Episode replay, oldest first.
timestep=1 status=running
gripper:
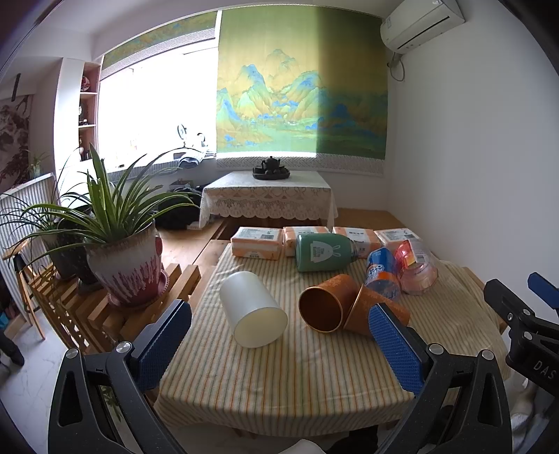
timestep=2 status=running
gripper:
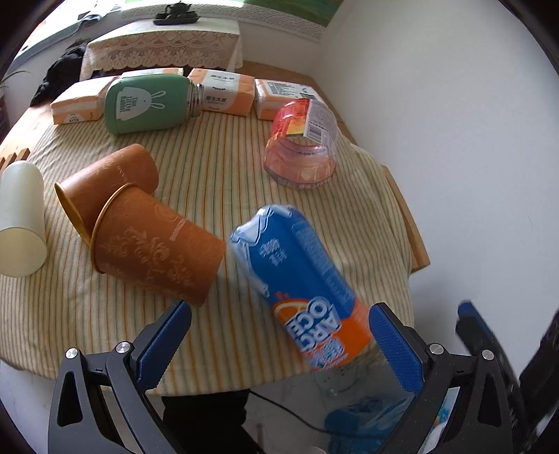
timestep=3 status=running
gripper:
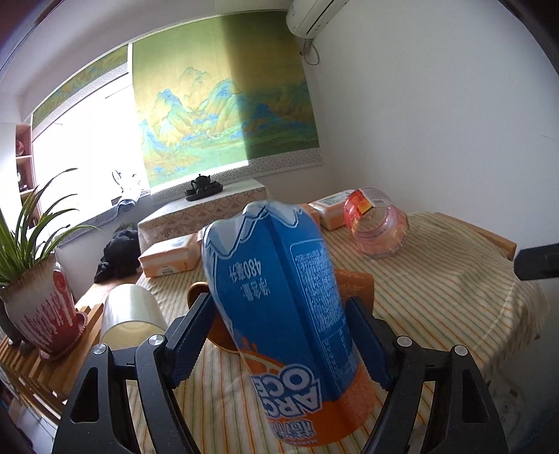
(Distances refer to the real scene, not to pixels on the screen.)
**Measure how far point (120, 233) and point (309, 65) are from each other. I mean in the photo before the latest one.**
5.8ft

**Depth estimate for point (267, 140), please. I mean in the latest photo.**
5.1ft

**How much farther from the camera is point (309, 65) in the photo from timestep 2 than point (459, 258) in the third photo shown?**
3.4ft

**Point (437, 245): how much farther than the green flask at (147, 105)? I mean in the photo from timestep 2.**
1.6ft

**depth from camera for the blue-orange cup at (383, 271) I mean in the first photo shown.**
1.1ft

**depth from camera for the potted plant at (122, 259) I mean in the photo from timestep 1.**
0.9ft

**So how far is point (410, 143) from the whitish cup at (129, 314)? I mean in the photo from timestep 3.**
3.8ft

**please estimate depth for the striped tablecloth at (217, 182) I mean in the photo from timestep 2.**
0.7ft

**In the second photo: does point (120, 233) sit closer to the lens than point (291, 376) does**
yep

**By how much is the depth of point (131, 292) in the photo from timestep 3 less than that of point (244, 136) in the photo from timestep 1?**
4.7ft

